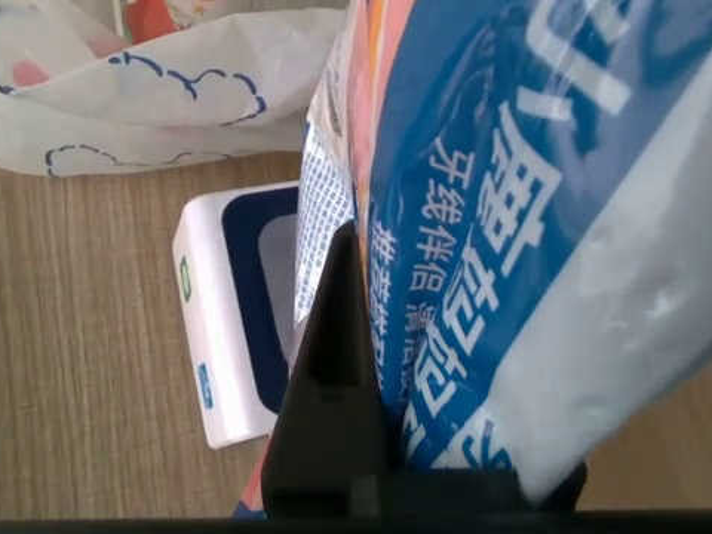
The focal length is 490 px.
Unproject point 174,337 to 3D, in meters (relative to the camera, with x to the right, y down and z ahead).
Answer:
(-0.079, 0.030, 0.207)

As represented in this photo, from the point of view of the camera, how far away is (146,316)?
0.207 metres

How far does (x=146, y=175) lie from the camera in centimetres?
22.8

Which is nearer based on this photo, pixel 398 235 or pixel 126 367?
pixel 398 235

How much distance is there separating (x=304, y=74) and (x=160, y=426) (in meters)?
0.149

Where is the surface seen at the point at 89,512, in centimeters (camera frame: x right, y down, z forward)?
(-9.9, 9.2, 17.7)

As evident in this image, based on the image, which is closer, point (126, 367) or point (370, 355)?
point (370, 355)

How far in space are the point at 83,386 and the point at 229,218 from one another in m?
0.092

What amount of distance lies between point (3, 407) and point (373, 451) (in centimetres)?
17.5

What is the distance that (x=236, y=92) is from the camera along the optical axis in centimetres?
16.7

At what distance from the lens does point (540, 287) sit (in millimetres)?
53

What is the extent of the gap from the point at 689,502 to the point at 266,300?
276mm

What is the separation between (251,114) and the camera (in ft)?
0.569

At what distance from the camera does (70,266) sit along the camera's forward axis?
0.666 ft

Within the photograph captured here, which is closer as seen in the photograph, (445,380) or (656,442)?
(445,380)

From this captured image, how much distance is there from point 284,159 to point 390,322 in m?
0.200

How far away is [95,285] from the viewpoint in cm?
20.4

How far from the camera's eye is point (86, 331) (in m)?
0.196

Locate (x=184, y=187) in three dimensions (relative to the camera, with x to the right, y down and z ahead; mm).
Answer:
(-83, -39, 233)

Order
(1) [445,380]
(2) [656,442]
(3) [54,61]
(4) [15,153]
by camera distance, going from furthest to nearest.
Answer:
(2) [656,442] > (4) [15,153] > (3) [54,61] > (1) [445,380]

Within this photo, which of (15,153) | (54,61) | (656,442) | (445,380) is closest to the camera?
(445,380)

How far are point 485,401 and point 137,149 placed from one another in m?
0.182

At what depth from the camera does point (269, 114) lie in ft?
0.582
